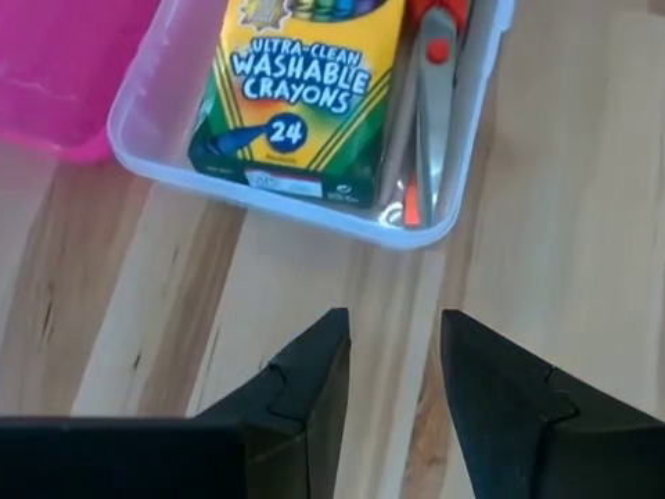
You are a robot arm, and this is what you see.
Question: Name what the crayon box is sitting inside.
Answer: A translucent plastic container

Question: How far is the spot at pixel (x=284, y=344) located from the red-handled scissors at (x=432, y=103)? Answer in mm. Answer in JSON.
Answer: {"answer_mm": 114}

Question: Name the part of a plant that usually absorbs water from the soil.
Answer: The roots

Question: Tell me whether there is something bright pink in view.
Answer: Yes, at the upper left

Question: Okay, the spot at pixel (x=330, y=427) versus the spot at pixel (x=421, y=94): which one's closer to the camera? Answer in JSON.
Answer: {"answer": "spot at pixel (x=330, y=427)"}

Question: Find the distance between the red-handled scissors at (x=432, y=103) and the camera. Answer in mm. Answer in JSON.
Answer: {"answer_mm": 178}

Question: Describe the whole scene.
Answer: A translucent plastic container holding a yellow and green box of washable crayons and a pair of red-handled scissors sits on a striped wooden surface. A bright pink plastic item is beside it at the upper left. Two dark gripper fingers reach in from the bottom of the view.

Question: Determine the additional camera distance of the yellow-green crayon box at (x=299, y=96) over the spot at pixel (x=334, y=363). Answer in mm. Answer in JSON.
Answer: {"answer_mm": 94}

